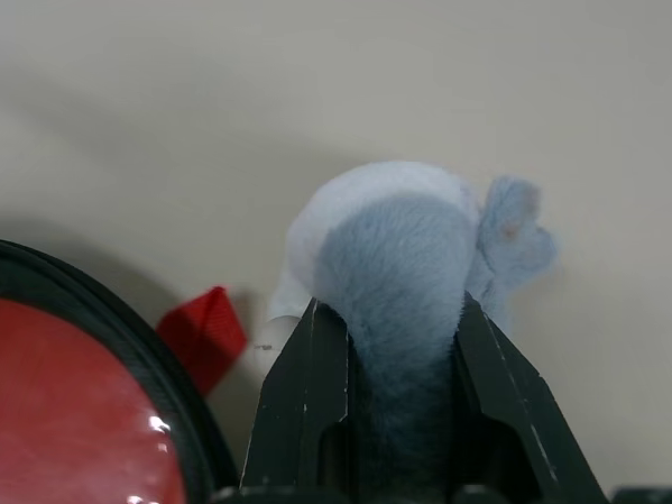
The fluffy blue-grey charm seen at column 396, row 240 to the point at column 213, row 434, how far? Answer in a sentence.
The Euclidean distance from the fluffy blue-grey charm seen at column 396, row 240 to the point at column 213, row 434 measures 8.1 cm.
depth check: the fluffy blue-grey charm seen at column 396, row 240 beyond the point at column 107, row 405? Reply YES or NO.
NO
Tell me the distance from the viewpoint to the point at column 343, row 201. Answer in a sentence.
The point at column 343, row 201 sits 7.7 cm from the camera.
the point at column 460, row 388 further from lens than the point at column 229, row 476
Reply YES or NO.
NO
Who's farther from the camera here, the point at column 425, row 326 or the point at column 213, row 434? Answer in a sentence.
Measured from the camera, the farther of the point at column 425, row 326 and the point at column 213, row 434 is the point at column 213, row 434.
